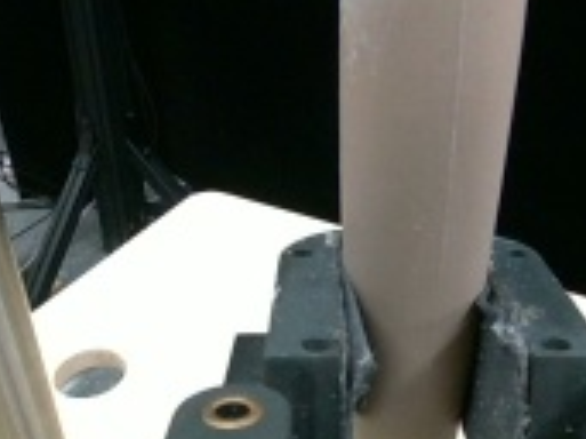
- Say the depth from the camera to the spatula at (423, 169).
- 81 millimetres
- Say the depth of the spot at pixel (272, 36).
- 1305 millimetres
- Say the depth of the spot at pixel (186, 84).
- 1456 millimetres
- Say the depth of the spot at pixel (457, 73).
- 76 millimetres
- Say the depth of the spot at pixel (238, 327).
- 552 millimetres
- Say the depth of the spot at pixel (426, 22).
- 74 millimetres
